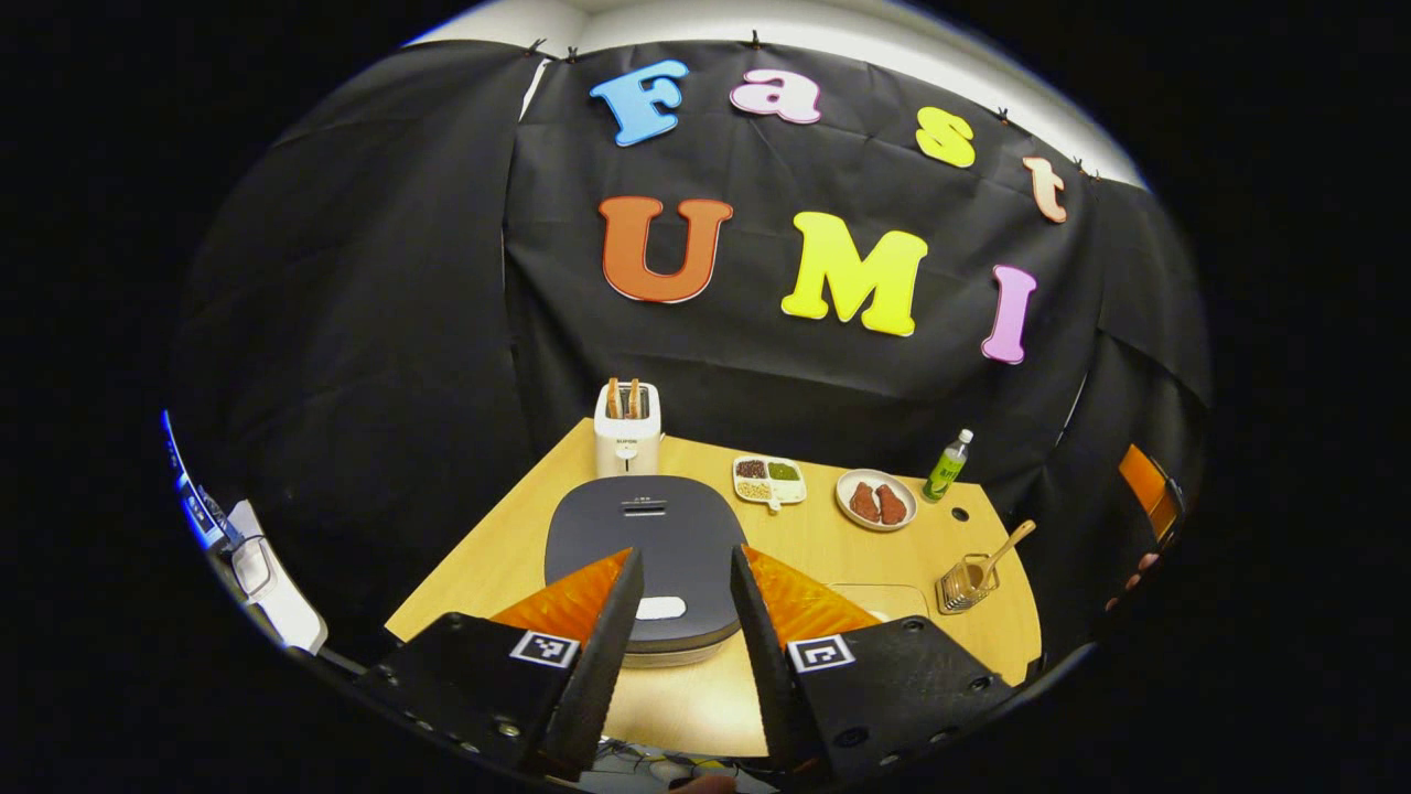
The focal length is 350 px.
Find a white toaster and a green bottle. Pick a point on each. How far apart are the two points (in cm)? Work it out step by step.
White toaster: at (629, 437), depth ≈ 55.2 cm
Green bottle: at (952, 459), depth ≈ 58.3 cm
Offset in the image plane ≈ 63.3 cm
Depth offset = 58.3 - 55.2 = 3.1 cm
Total distance = sqrt(offset in the image plane^2 + depth offset^2) = sqrt(63.3^2 + 3.1^2) = 63.4 cm
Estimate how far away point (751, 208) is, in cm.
67.1
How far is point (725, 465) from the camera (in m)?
0.726
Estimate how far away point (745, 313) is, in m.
0.779
